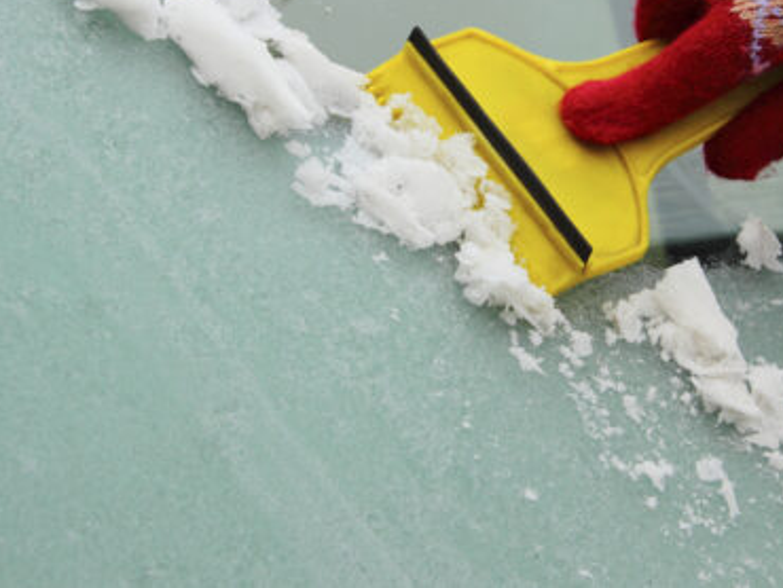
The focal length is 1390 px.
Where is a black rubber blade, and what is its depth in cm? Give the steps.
Location: (502, 147)
Edges: (411, 30), (589, 256)
Apparent span = √((589 − 411)² + (256 − 30)²) = 288 px
Physical span ≈ 10.5 cm
Depth = focal length × physical span ÷ apparent span = 1390 × 10.5 ÷ 288 = 50.7 cm
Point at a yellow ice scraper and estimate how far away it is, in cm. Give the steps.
Location: (538, 147)
Edges: (394, 58), (644, 197)
Apparent span = √((644 − 394)² + (197 − 58)²) = 286 px
Physical span ≈ 10.7 cm
Depth = focal length × physical span ÷ apparent span = 1390 × 10.7 ÷ 286 = 52.0 cm
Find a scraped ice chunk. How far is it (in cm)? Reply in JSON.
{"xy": [714, 356], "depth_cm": 50.4}
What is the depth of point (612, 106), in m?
0.516
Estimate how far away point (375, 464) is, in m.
0.440
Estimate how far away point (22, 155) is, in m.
0.460
